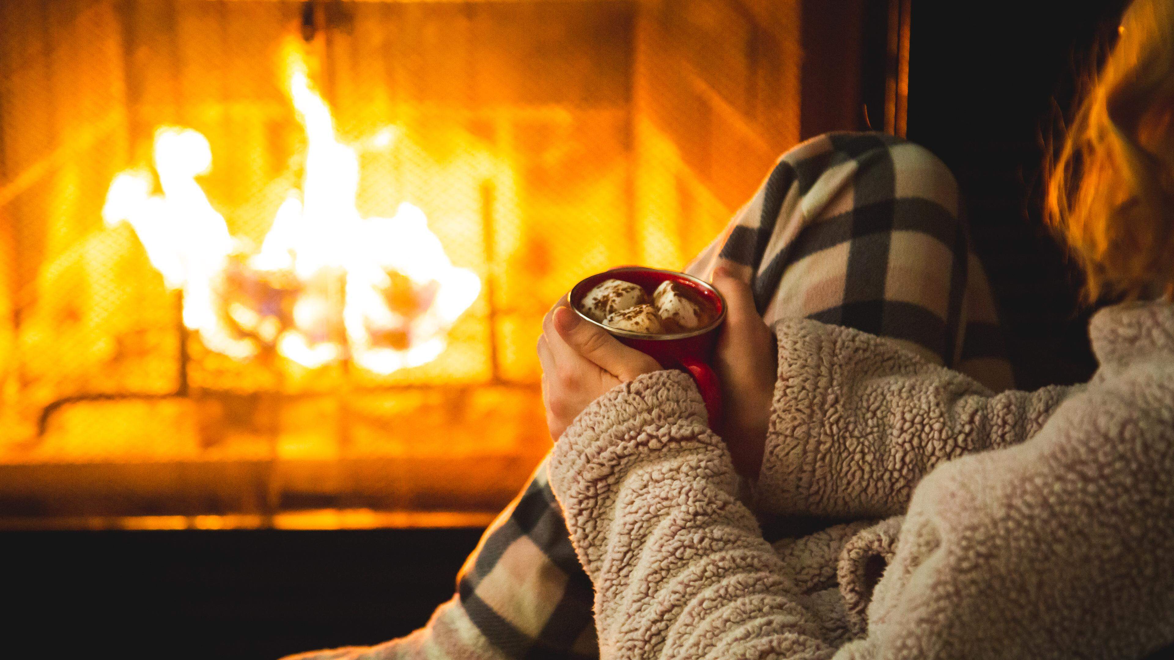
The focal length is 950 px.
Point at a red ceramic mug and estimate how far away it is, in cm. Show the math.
Pixel: (675, 344)
Edge pixels: (606, 271), (721, 397)
Size in pixels = √((721 − 606)² + (397 − 271)²) = 171 px
Physical size ≈ 10.0 cm
Distance = focal length × physical size / size in pixels = 950 × 10.0 / 171 = 55.6 cm
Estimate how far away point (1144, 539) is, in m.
0.389
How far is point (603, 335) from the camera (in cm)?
55.1
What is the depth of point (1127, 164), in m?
0.451
